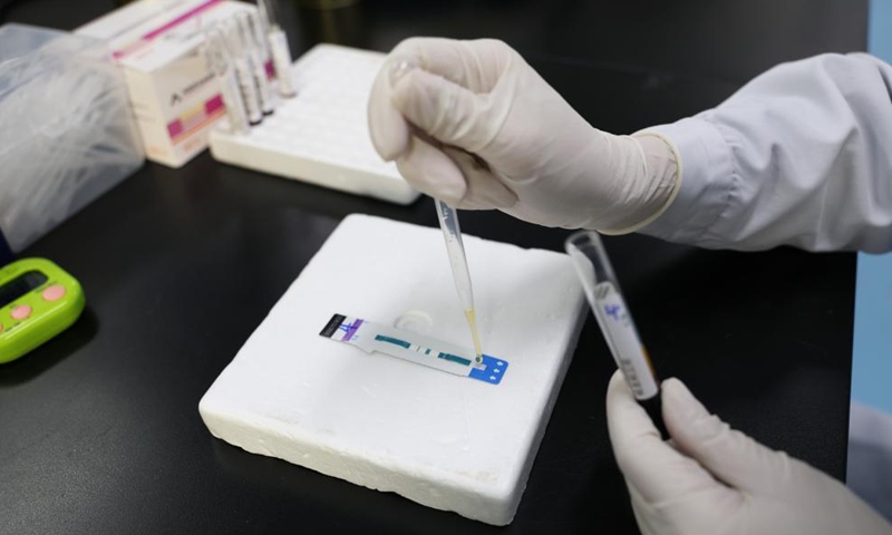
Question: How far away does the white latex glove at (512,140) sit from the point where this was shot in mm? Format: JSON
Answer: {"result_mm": 526}

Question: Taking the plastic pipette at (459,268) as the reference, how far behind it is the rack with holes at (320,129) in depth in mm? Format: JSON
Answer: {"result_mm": 179}

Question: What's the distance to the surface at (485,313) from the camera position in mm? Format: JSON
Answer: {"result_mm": 600}

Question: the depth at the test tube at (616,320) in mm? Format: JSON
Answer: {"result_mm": 497}

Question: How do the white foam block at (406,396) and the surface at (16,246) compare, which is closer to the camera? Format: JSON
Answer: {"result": "white foam block at (406,396)"}

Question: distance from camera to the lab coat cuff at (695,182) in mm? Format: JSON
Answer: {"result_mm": 601}

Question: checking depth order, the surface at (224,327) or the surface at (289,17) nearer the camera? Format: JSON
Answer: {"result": "surface at (224,327)"}

